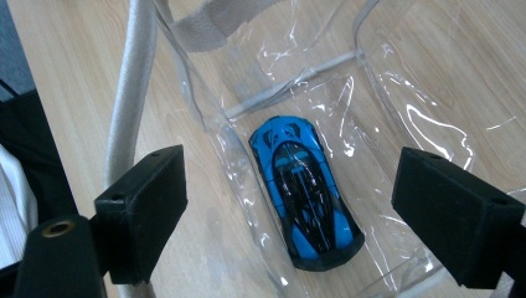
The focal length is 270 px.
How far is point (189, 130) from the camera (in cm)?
29.9
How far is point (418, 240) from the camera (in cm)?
26.8
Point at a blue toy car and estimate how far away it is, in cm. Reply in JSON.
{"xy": [320, 230], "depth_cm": 24.1}
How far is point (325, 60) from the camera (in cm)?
31.7
